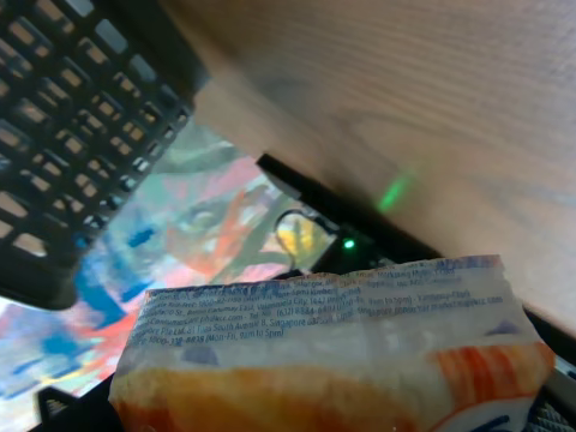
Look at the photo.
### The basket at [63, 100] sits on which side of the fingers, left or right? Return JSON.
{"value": "left"}

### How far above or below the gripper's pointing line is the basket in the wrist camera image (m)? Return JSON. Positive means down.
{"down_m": -0.025}

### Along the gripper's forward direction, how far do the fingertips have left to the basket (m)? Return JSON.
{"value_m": 0.253}

